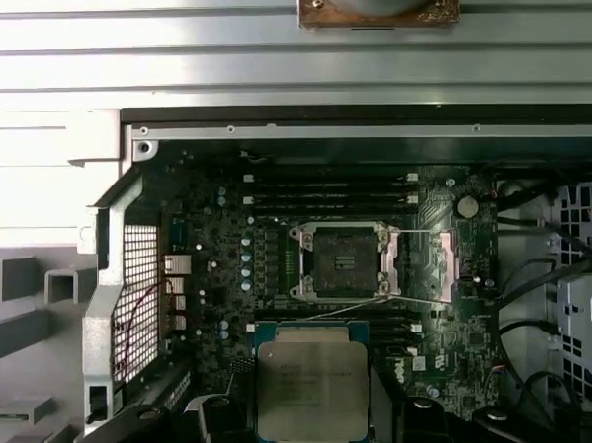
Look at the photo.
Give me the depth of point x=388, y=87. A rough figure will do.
Estimated at 39cm.
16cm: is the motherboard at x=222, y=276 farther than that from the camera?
yes
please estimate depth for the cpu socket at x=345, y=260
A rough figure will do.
36cm, roughly.
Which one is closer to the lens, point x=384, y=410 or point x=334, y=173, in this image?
Looks like point x=384, y=410.
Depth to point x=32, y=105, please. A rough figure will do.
Point x=32, y=105 sits about 39cm away.
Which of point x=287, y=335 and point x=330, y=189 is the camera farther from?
Probably point x=330, y=189.
